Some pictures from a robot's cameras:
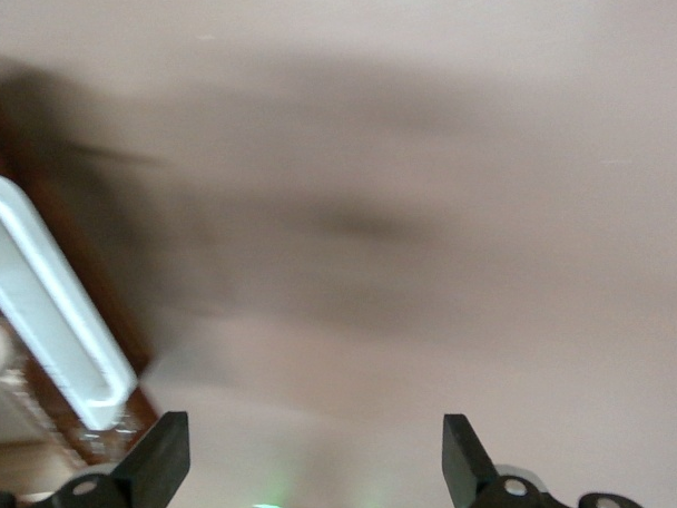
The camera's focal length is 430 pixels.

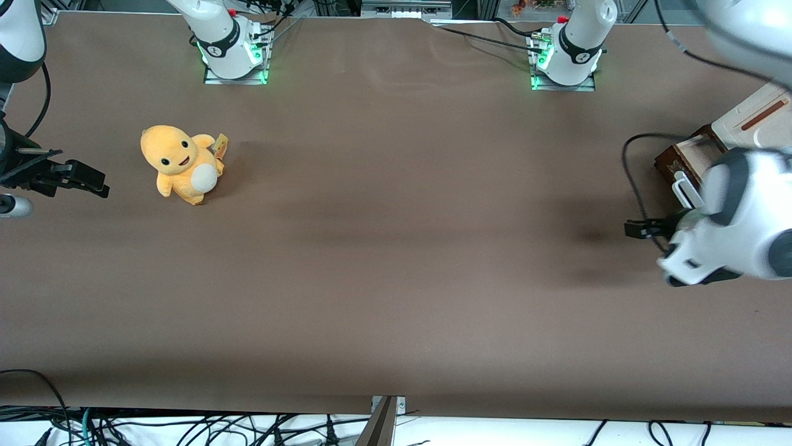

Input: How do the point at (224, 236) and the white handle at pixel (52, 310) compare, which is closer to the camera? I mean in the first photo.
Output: white handle at pixel (52, 310)
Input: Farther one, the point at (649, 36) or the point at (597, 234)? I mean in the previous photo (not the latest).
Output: point at (597, 234)
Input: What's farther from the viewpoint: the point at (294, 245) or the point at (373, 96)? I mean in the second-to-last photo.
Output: point at (294, 245)
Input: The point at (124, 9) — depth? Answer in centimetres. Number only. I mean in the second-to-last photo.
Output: 33.7
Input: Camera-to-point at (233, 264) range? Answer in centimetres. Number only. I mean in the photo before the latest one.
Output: 44.4
